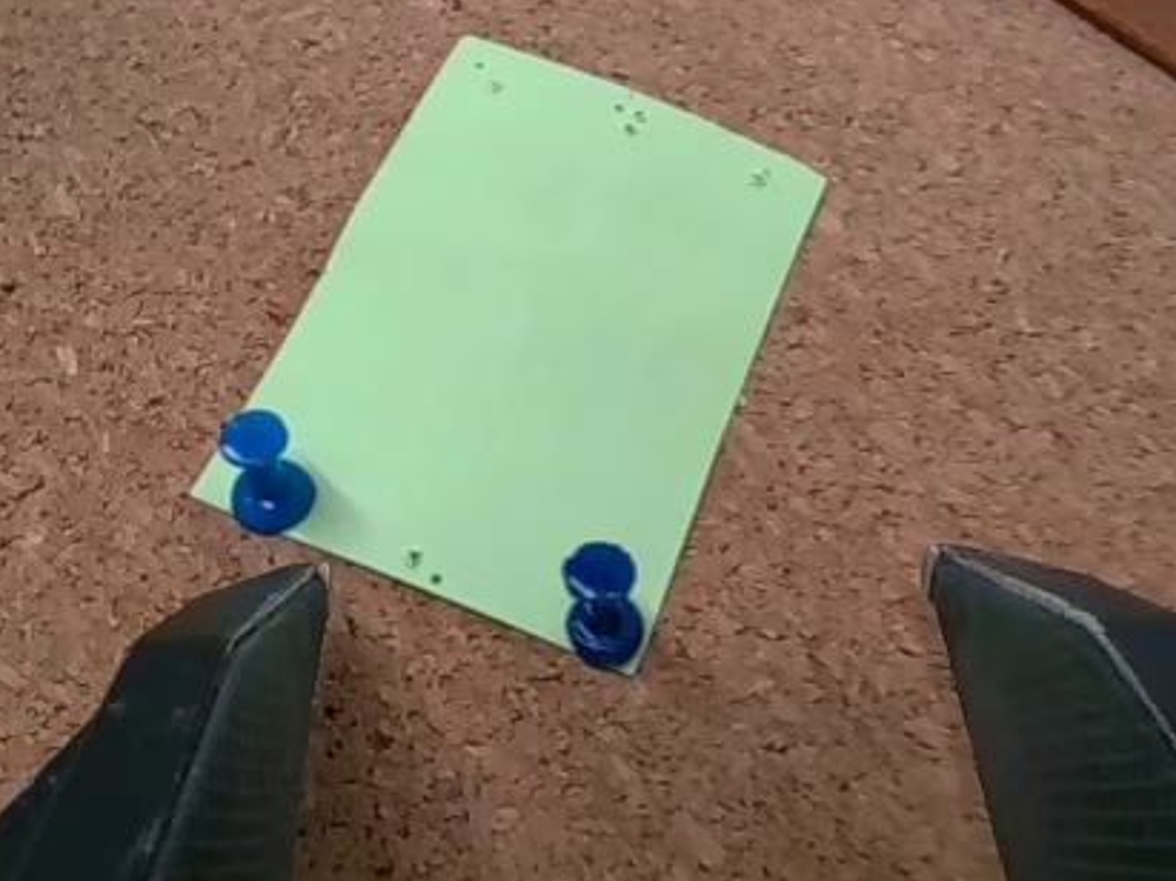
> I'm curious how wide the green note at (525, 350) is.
5.0 cm
